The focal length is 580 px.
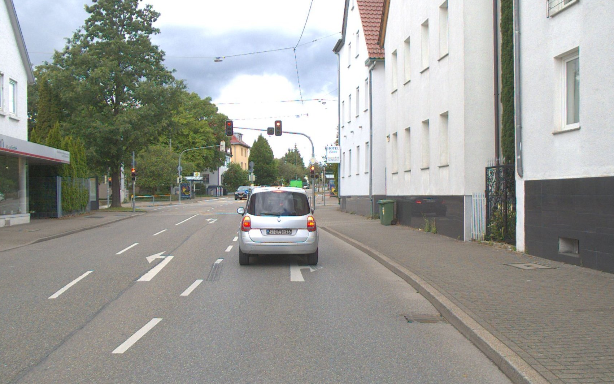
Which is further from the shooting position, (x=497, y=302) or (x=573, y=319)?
(x=497, y=302)

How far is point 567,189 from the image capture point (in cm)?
1090

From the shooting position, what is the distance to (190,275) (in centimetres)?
1048

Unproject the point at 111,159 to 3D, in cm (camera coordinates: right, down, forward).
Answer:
(-1494, -233, 4434)

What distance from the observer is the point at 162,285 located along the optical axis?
943 cm

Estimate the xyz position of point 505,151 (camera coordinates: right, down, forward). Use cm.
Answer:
(519, -100, 1530)

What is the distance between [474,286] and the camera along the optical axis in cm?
880

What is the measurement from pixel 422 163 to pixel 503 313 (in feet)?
41.9

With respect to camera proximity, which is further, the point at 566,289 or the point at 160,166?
the point at 160,166

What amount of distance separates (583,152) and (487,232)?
472 centimetres

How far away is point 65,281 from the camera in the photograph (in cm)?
1026

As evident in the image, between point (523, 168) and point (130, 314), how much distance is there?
8841 mm

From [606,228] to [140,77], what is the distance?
41416 millimetres

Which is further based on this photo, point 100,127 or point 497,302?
point 100,127

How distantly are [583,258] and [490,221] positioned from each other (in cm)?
465

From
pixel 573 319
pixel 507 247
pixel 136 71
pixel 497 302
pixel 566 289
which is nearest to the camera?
pixel 573 319

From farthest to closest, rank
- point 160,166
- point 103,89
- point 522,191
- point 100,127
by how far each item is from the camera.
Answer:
point 160,166 → point 103,89 → point 100,127 → point 522,191

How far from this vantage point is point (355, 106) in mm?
31900

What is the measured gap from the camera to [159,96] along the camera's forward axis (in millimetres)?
42965

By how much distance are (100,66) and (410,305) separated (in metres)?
38.9

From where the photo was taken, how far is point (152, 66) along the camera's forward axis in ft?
154

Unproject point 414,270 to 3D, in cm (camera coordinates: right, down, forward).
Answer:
(194, 135, 1053)

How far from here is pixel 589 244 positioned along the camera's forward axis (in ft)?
33.3
